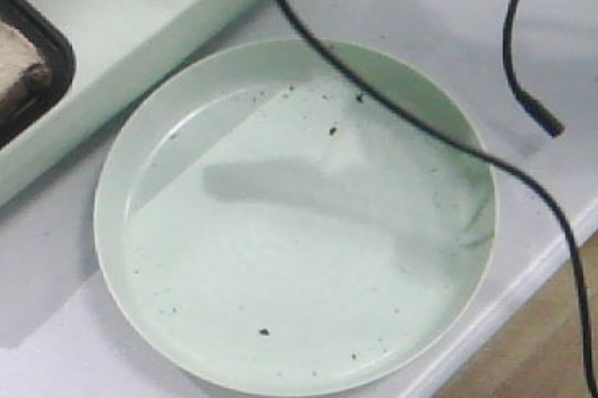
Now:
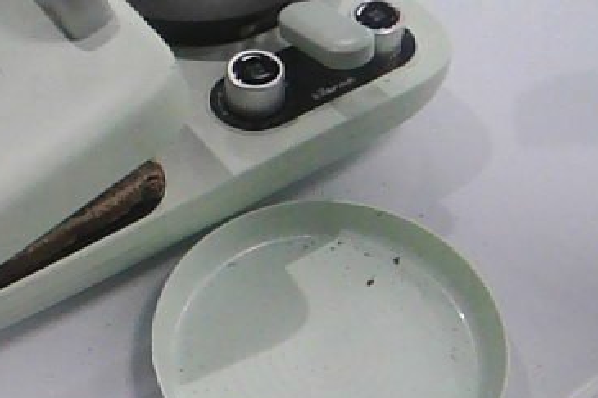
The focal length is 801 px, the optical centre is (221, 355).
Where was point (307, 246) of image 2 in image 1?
[255, 99]
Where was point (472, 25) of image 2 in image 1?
out of view
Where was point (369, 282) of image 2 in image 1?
[332, 130]
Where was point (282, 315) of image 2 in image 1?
[238, 187]
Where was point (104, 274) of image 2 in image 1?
[27, 178]
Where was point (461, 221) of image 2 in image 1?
[428, 36]
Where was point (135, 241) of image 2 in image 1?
[52, 134]
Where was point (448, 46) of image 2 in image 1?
out of view
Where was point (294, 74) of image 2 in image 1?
out of view
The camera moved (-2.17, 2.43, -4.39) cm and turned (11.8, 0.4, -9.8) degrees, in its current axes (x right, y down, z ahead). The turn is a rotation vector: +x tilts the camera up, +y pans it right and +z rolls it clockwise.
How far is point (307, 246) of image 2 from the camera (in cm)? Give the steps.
Same point in image 1: (255, 99)
Lens distortion: small
With the camera's turn undone = (255, 99) rotated by (-11.8, -0.4, 9.8) degrees = (276, 280)
Parallax in y = 280 - 246 = 34 px
Pixels from centre = 280 - 355 = -75 px
Depth = (focal length * move down - pixels from centre * move ahead) / parallax = (801 * 2.43 - (-75) * (-4.39)) / 34 = (1946.43 - 329.25) / 34 = 1617.18 / 34 = 47.6 cm
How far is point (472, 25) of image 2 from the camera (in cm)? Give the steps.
Same point in image 1: out of view, so can't triangulate
Depth by eye ~ 57.2 cm
